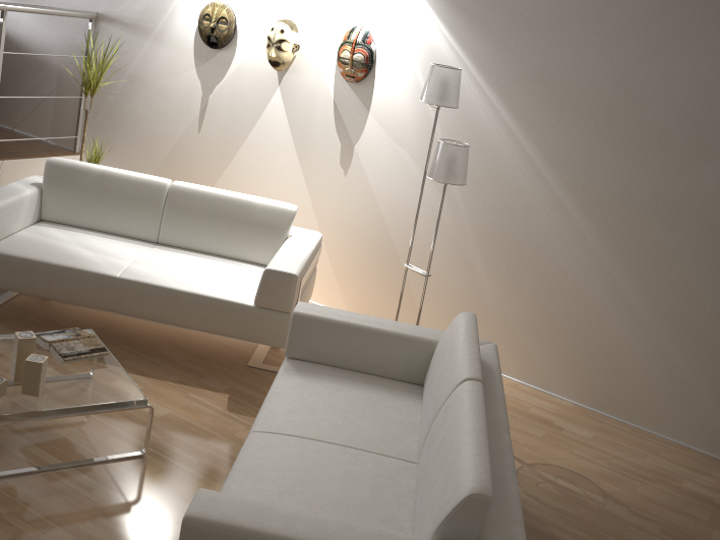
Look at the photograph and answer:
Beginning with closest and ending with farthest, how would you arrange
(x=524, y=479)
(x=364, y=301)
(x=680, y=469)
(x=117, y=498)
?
(x=117, y=498), (x=524, y=479), (x=680, y=469), (x=364, y=301)

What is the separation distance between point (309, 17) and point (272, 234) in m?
1.45

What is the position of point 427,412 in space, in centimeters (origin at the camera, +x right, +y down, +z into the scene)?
(24, 51, 330)

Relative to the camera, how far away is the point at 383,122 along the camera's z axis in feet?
17.2

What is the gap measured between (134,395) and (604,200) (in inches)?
101

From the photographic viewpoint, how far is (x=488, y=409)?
10.6 feet

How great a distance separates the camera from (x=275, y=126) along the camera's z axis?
565 centimetres

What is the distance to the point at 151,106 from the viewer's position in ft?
20.2

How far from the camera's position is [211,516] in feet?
7.63

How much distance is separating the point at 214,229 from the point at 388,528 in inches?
101

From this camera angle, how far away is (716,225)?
14.5ft

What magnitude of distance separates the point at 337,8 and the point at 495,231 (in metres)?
1.66

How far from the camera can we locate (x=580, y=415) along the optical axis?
482cm

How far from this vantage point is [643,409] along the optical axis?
4772mm

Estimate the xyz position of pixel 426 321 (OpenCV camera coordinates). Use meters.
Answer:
(0.39, 0.30, 5.33)

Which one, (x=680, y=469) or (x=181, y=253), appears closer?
(x=680, y=469)

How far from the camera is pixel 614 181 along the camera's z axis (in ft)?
15.2

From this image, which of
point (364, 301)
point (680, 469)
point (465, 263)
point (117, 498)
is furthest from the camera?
point (364, 301)

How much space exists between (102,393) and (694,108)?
307 cm

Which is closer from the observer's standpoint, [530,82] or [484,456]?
[484,456]

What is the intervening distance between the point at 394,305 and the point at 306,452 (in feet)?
7.88

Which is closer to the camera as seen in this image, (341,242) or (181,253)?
(181,253)

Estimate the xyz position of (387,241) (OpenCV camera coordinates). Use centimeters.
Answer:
(17, -17, 537)
